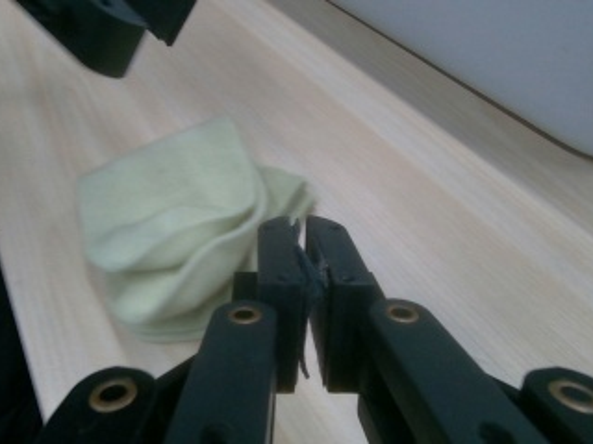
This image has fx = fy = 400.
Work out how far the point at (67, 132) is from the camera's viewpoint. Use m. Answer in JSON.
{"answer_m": 0.225}
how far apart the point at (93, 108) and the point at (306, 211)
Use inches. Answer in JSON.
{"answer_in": 6.0}
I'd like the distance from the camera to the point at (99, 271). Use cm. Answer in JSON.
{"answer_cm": 17.4}
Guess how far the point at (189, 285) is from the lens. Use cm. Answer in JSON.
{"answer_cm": 15.2}
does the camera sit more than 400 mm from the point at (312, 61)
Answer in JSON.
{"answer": false}
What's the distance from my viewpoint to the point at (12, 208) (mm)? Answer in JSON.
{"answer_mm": 196}
